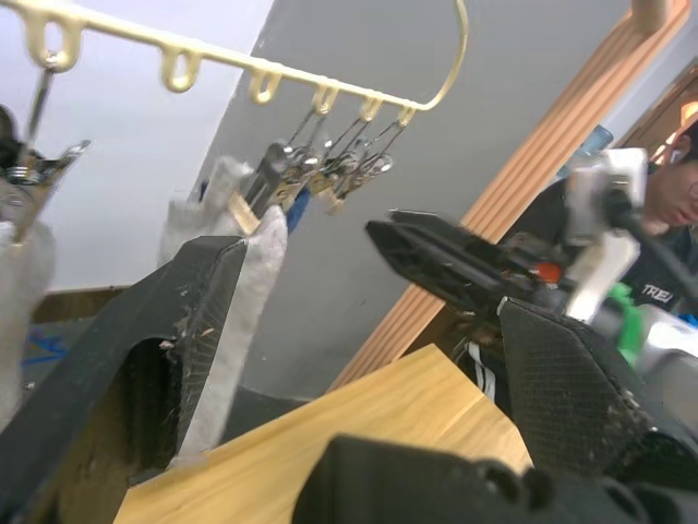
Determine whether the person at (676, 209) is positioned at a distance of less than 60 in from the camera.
yes
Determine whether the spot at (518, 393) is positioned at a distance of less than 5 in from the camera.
yes
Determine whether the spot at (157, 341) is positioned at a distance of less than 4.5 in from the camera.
yes
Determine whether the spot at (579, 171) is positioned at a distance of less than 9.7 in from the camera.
yes
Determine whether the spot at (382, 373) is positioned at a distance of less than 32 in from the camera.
yes
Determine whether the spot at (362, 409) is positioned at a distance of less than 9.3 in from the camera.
no
